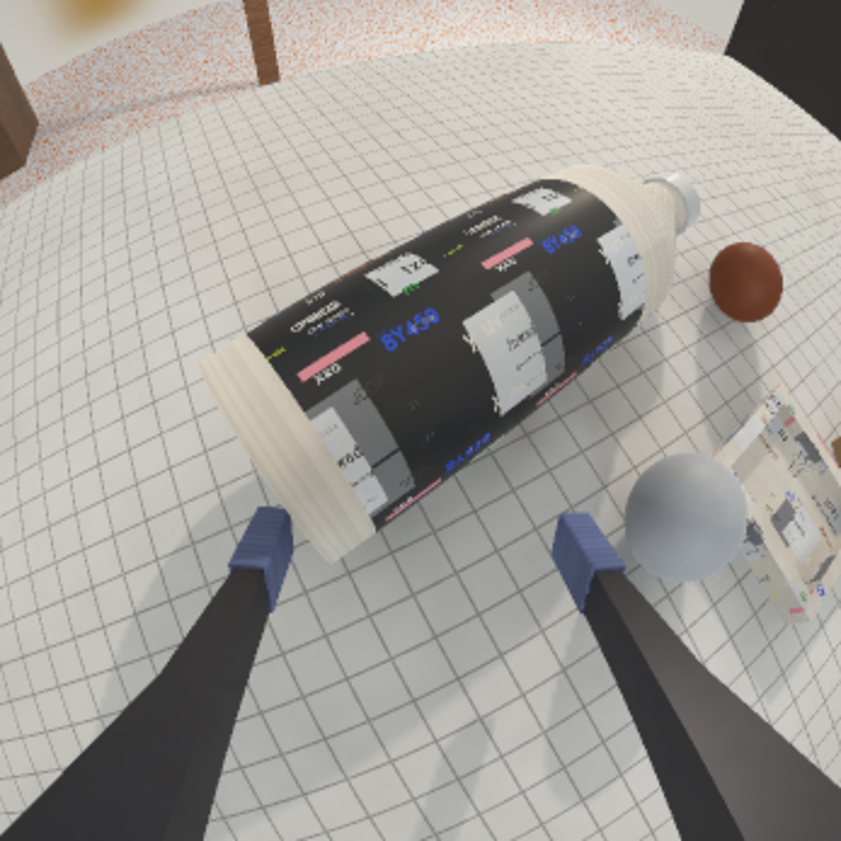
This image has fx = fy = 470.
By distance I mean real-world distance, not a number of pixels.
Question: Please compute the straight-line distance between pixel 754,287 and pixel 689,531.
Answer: 0.129 m

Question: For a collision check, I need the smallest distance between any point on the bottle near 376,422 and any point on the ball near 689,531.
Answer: 0.038 m

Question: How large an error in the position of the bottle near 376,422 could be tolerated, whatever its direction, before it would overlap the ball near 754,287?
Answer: 0.019 m

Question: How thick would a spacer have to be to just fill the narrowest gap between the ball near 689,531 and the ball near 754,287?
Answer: 0.092 m

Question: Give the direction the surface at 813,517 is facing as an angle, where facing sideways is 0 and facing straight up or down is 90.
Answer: 90°

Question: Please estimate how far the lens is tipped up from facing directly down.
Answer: 25°

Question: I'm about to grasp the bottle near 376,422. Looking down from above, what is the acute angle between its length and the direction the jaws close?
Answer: 38°

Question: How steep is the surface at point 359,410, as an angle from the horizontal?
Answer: 29°

